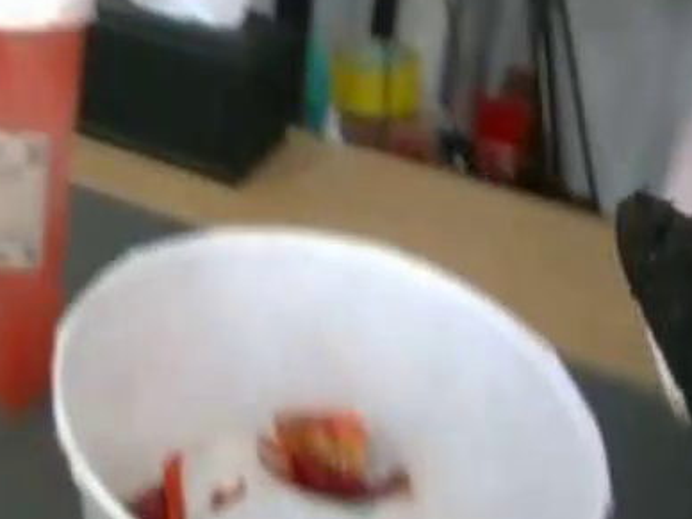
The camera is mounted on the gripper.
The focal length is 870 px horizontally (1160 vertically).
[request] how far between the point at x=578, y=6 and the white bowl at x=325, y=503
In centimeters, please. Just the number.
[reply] 260.6
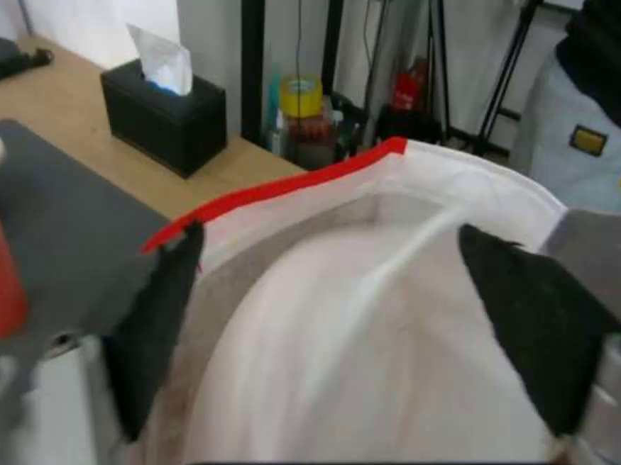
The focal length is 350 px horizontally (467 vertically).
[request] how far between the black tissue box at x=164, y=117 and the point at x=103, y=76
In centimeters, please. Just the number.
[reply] 14.9
